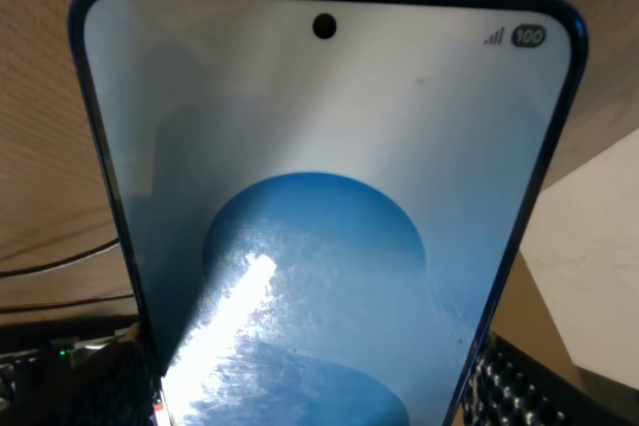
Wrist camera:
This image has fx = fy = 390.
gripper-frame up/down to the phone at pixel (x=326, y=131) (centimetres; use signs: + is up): 5.7
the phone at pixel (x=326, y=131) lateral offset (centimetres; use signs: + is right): 0.3
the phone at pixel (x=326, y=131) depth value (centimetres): 6.2
